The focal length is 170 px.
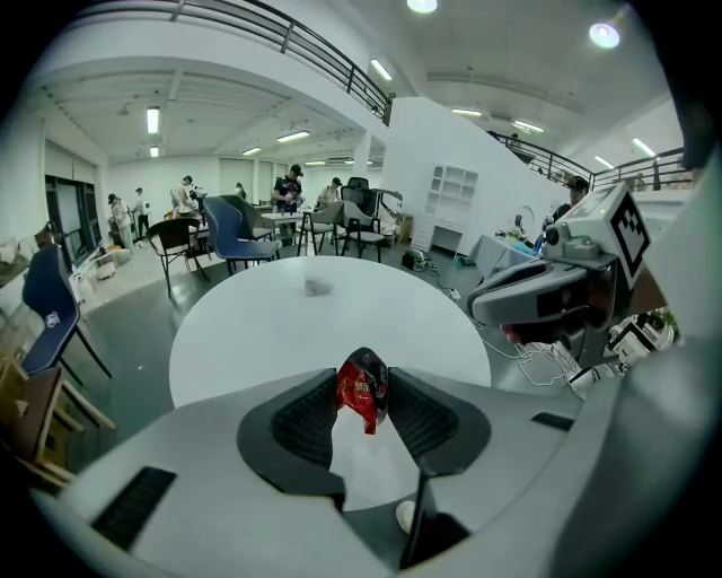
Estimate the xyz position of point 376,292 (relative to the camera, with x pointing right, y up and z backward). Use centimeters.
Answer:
(3.6, -2.0, -35.8)

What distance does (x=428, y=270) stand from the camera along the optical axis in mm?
2548

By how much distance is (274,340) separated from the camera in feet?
0.685

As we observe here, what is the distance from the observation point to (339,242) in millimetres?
3177

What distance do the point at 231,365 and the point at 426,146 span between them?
4.728 meters

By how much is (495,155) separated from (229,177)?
7.540 metres

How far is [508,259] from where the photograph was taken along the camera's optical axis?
3.416 feet

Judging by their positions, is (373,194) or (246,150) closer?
(373,194)

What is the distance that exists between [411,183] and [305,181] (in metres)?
4.179

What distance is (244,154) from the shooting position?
4.242 m

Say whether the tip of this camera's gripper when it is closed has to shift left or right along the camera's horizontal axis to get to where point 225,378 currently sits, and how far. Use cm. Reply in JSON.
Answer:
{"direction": "left", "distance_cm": 15.6}

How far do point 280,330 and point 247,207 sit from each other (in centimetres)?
157.1

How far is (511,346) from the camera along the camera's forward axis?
1.182m

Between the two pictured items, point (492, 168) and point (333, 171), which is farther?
point (333, 171)

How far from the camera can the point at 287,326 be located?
0.769 ft

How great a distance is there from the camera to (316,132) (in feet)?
11.937

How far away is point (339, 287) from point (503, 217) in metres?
4.160

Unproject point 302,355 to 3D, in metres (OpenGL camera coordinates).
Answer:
(-0.070, -0.089, -0.197)

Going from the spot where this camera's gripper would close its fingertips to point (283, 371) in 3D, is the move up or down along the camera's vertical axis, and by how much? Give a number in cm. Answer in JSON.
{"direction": "down", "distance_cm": 4.7}

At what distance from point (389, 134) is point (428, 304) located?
497.5cm

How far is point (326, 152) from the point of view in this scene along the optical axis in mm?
4599

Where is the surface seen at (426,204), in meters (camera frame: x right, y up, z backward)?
(1.572, 1.837, -3.603)

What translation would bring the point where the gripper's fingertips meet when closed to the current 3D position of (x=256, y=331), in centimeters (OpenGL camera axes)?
(-15.3, -1.4, -10.5)

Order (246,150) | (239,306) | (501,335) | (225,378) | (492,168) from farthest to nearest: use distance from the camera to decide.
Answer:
1. (246,150)
2. (492,168)
3. (501,335)
4. (239,306)
5. (225,378)

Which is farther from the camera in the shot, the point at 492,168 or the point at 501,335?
the point at 492,168

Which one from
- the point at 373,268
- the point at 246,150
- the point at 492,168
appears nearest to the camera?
the point at 373,268

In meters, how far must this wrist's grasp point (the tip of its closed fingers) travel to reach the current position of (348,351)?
0.113
